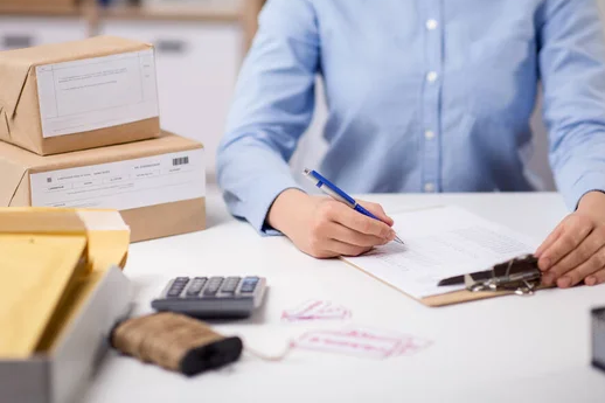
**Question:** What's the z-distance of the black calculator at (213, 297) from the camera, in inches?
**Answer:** Looks like 60.3 in.

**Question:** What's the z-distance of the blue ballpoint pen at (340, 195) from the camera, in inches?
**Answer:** Looks like 68.8 in.

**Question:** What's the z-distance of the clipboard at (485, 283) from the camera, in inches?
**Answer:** Looks like 63.5 in.

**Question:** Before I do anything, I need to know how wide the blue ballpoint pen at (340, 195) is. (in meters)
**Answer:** I'd put it at 0.012 m.

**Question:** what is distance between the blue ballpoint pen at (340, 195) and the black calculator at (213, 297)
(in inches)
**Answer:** Roughly 10.8 in in a straight line.

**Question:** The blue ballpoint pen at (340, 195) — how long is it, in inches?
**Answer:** About 5.8 in.

